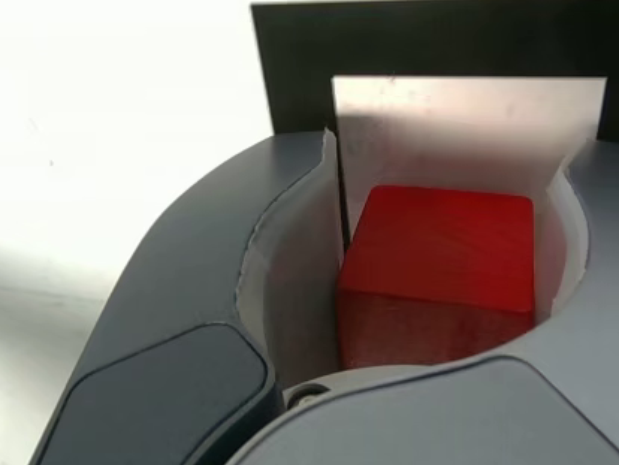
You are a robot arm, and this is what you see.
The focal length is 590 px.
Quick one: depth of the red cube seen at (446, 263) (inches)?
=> 4.7 in
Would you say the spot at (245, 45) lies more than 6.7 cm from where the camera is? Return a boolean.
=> true
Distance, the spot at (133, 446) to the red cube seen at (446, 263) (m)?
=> 0.073 m
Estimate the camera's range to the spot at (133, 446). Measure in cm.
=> 6.5 cm
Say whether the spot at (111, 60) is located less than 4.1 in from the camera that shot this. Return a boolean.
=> false
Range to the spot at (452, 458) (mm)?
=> 55 mm
